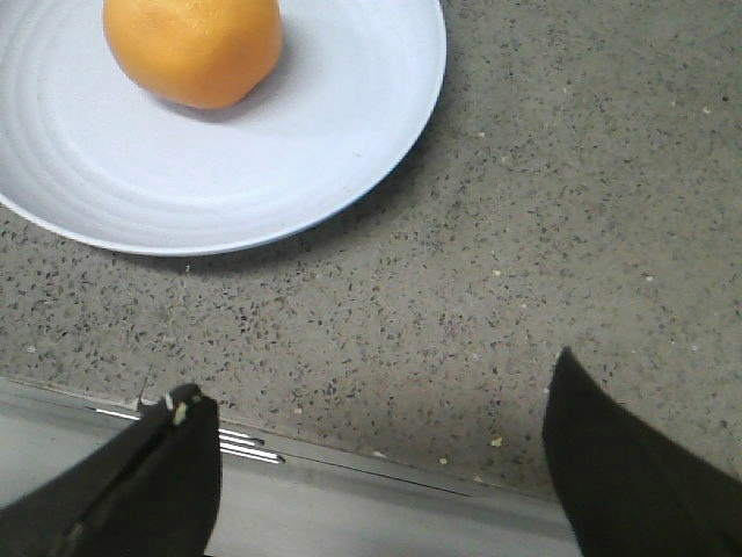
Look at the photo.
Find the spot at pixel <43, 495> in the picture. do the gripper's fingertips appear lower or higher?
In the picture, the gripper's fingertips appear higher than the spot at pixel <43, 495>.

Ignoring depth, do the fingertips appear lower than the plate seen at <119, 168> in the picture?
Yes.

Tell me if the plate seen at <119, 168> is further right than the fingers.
No

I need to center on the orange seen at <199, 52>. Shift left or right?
My answer: left.

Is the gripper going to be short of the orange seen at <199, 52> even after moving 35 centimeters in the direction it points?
No

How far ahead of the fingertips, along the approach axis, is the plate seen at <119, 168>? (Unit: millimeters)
It's 165 millimeters.

